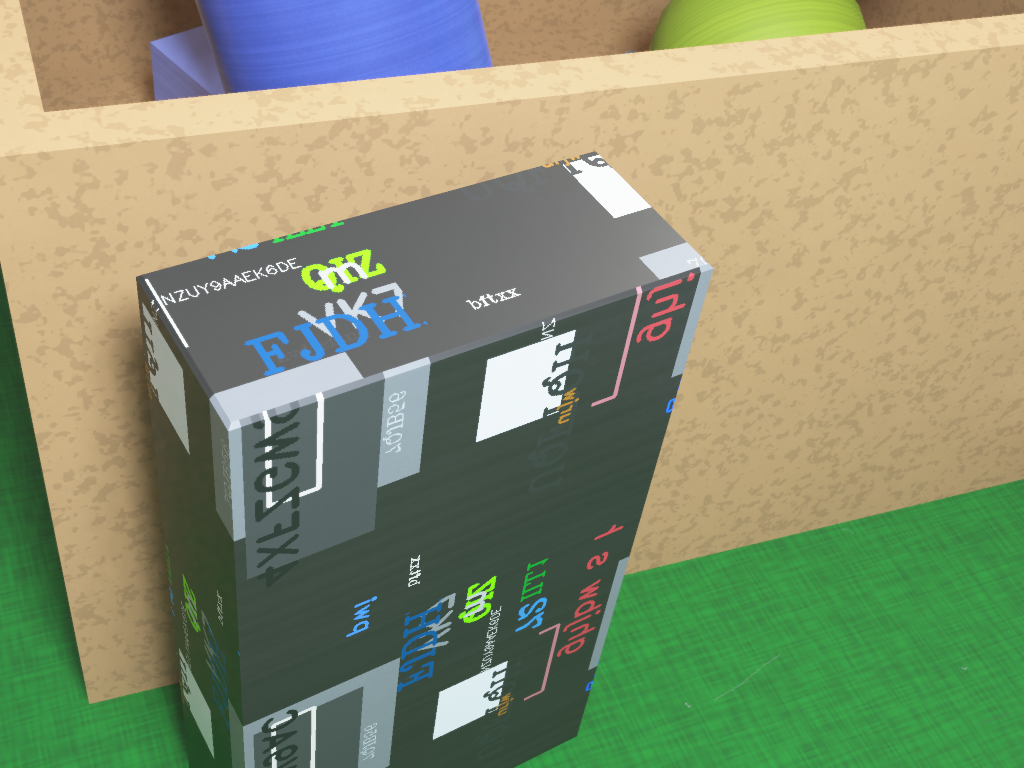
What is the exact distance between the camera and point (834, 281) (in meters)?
0.327

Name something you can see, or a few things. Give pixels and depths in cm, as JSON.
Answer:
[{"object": "box", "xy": [413, 467], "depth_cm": 22.8}]

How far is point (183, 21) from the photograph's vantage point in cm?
53.5

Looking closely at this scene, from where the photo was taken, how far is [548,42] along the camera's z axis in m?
0.589

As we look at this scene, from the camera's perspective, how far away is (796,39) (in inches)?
11.06

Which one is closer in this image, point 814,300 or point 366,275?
point 366,275

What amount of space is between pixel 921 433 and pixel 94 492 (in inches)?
9.29

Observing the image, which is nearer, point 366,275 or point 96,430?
point 366,275

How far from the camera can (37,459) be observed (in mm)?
395

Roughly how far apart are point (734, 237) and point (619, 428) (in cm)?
6.9

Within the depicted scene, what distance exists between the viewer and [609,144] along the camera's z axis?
269 millimetres

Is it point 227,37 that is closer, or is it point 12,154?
point 12,154

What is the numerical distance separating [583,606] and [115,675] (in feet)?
0.406

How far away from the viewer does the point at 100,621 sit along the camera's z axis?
1.046ft

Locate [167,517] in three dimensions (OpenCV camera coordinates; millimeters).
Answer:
(-66, 26, 257)

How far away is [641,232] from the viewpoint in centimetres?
24.0

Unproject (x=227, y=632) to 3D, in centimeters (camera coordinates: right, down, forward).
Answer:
(-5.1, 4.5, 24.1)

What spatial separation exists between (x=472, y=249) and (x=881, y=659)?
21.2 cm
